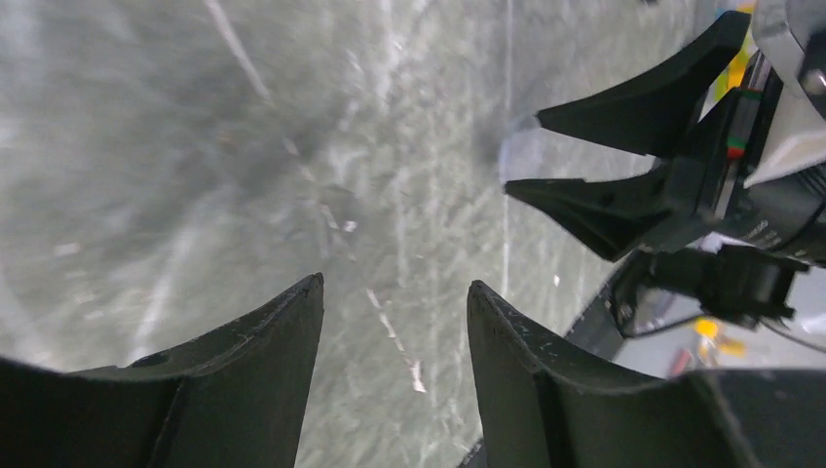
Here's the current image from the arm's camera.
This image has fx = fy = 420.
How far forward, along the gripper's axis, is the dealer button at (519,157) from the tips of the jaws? 17.6 cm
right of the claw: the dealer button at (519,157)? yes
